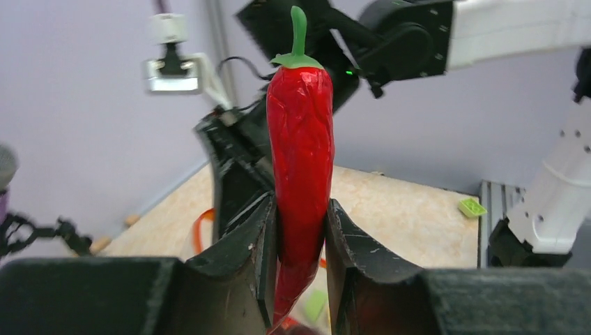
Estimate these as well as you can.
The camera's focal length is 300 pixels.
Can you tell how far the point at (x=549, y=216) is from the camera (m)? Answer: 0.364 m
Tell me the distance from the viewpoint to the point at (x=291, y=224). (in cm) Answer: 12.4 cm
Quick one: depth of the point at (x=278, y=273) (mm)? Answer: 134 mm
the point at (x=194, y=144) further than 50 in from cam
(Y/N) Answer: N
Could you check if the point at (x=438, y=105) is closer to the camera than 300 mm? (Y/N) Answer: N
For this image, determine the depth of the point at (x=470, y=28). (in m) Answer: 0.234 m
